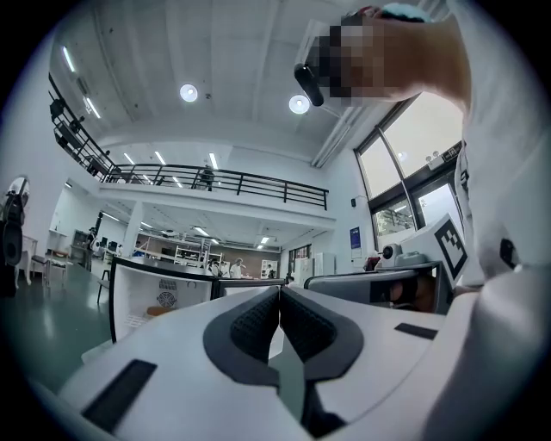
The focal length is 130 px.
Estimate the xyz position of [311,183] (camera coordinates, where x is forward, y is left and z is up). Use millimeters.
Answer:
(3657, -971, 1142)

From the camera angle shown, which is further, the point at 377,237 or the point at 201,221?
the point at 201,221

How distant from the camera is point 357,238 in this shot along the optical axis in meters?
2.420

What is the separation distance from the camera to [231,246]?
18.637ft

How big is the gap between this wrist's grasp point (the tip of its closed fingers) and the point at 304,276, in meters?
3.781

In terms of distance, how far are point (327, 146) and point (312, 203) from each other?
5.760 feet

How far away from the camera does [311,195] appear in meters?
3.565

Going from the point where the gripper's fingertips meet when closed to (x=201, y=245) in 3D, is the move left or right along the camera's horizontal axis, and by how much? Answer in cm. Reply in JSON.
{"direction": "left", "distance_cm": 164.9}

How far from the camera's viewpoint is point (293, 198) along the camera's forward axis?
341.6 cm

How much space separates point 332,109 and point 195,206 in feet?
13.378

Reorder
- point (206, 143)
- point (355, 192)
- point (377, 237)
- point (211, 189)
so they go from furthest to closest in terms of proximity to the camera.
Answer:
point (206, 143) → point (211, 189) → point (355, 192) → point (377, 237)

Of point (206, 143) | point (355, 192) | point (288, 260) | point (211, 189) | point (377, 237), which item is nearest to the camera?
point (377, 237)

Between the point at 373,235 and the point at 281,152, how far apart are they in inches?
131.33

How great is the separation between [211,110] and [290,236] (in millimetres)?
4822

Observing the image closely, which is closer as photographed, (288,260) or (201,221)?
(201,221)

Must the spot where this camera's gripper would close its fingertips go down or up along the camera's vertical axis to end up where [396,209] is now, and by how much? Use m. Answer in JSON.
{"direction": "up", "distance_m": 0.305}

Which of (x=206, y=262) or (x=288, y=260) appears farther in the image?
(x=288, y=260)

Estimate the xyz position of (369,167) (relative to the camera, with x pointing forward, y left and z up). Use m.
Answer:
(2.601, -2.191, 1.326)

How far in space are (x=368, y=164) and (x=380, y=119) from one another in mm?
1128

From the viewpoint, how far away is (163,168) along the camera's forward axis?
9.621 feet

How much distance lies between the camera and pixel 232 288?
18.81 inches

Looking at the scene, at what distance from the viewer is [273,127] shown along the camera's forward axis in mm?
3555

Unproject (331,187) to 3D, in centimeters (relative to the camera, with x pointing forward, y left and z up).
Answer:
(350.3, -154.1, 101.9)

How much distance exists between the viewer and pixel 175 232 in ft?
8.229

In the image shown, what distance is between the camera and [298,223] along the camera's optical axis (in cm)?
311.7

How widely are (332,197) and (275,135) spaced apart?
2.637 meters

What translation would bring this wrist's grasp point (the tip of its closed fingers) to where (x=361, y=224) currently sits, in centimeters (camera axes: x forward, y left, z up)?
(227.5, -167.9, 2.3)
